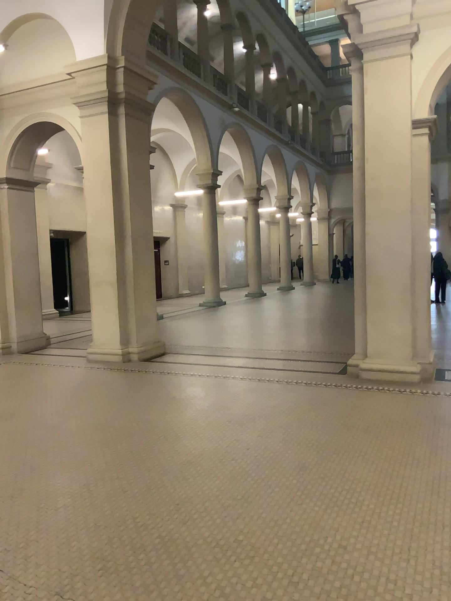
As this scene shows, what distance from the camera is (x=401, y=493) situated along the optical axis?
3.24 metres

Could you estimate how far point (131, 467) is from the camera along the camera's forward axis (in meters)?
3.79

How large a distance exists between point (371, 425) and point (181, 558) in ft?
8.06

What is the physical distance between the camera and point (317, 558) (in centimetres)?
257

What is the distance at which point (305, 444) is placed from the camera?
4145 millimetres

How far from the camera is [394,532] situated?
279 cm

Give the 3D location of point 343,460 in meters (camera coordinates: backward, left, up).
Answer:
(-3.79, -0.90, -1.27)

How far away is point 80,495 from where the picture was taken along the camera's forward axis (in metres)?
3.35

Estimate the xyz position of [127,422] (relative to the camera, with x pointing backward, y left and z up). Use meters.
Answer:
(-4.80, 0.94, -1.24)

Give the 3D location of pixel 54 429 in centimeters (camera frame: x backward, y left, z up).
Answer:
(-464, 159, -127)

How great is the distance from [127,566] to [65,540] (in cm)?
47

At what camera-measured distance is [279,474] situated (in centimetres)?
359

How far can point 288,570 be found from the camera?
2.49m

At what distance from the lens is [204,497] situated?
3268 millimetres
